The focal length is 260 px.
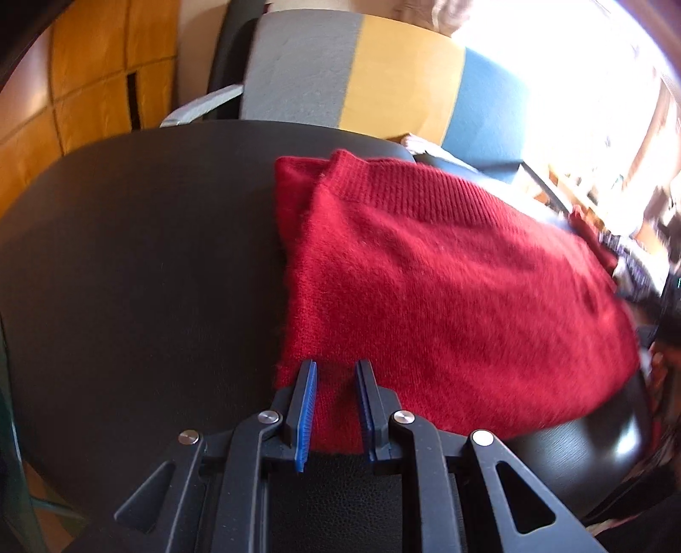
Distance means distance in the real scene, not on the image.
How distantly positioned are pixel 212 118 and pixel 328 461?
1147 millimetres

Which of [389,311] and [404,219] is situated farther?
[404,219]

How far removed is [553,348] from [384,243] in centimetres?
14.4

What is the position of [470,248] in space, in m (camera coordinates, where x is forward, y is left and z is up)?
(0.172, -0.099, 0.035)

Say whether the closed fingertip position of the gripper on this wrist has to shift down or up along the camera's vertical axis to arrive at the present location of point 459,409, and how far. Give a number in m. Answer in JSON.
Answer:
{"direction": "down", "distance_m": 0.025}

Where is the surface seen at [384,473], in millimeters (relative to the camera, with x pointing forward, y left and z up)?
(68, -15, -55)

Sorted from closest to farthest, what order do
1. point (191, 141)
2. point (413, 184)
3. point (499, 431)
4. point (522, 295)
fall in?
point (499, 431), point (522, 295), point (413, 184), point (191, 141)

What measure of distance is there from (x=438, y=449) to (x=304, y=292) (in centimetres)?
10.1

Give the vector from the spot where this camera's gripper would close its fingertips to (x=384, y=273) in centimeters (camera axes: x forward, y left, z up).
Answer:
(1.6, -2.8, 4.8)

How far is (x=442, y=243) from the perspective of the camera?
0.563 ft

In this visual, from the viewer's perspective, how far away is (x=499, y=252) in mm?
172

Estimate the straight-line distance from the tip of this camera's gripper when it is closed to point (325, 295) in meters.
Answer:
0.037

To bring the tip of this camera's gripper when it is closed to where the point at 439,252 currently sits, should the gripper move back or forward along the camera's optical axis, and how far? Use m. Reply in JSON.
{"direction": "forward", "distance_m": 0.033}

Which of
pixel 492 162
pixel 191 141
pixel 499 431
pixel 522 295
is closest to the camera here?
pixel 499 431

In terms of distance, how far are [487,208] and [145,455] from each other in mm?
309

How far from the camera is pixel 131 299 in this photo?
0.525 ft

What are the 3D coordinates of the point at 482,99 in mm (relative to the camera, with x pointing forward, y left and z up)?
(646, -540, 721)

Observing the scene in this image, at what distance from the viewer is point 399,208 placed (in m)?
0.189

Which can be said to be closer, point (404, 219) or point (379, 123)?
point (404, 219)

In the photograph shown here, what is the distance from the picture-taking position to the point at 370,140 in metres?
0.391

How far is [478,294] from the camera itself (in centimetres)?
14.5

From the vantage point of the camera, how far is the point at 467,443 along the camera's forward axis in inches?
2.63

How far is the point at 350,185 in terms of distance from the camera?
0.197m

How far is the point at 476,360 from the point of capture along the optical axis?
129 millimetres

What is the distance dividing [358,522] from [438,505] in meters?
0.103

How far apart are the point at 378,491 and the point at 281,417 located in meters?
0.093

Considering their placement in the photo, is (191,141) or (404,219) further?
(191,141)
